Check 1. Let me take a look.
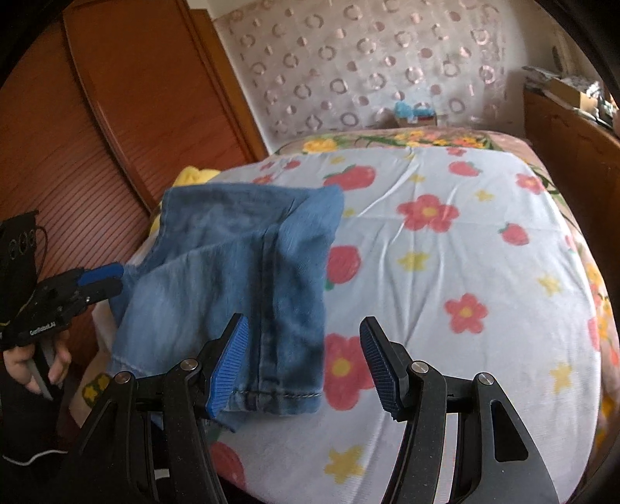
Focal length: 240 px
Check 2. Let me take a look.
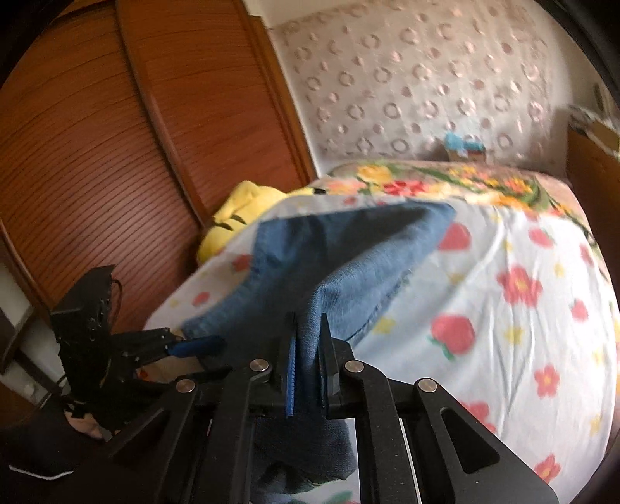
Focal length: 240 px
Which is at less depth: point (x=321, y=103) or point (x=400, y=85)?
point (x=400, y=85)
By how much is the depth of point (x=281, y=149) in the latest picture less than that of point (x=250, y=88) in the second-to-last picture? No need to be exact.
605 mm
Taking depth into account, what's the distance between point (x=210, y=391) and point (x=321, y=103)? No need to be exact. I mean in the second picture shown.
2300 mm
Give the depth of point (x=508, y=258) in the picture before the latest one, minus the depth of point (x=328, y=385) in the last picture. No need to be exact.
77 mm
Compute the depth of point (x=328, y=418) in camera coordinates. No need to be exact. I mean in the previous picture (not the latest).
124 mm
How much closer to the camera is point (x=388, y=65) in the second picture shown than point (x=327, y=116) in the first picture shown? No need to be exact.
497 mm
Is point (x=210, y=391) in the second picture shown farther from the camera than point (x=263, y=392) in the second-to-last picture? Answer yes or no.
no
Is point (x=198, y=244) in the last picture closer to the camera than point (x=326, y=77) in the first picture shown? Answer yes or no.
yes
